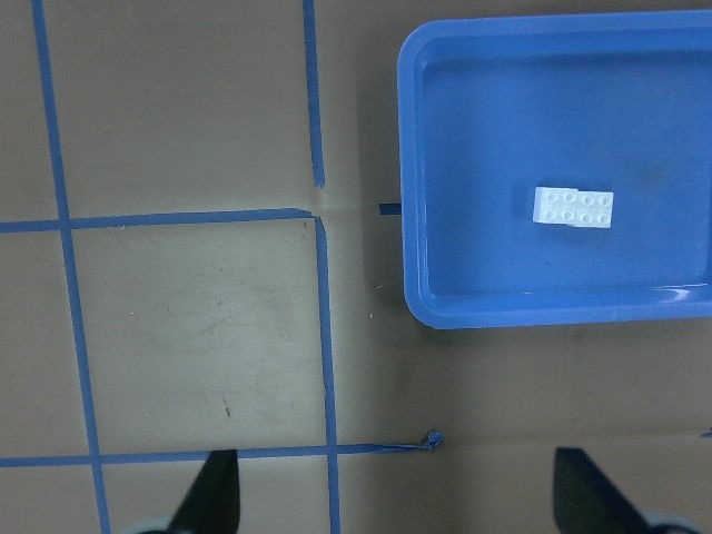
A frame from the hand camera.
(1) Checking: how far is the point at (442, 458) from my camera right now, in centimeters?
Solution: About 52.4 cm.
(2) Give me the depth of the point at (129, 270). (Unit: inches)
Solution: About 19.4 in.
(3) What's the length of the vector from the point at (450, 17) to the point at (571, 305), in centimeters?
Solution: About 28.1 cm.
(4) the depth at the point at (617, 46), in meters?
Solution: About 0.454 m.
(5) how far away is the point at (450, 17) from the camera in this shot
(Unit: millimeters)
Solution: About 456 mm.
